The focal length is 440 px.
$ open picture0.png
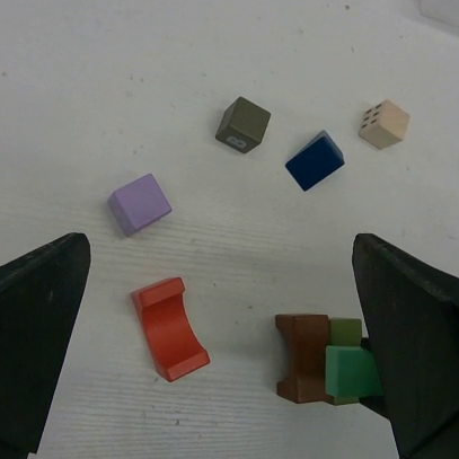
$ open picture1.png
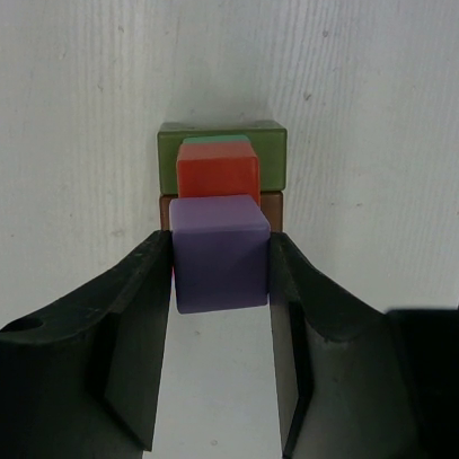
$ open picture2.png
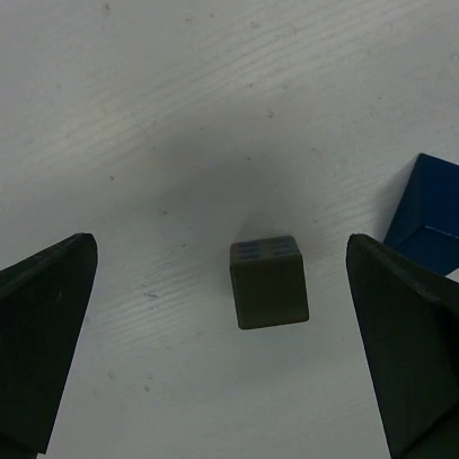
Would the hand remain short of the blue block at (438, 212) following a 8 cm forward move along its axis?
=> no
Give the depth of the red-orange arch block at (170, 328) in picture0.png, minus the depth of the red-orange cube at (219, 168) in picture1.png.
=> 13.7 cm
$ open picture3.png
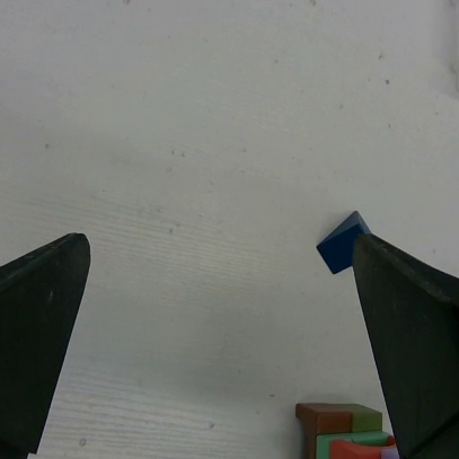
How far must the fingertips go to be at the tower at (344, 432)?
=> about 23.5 cm
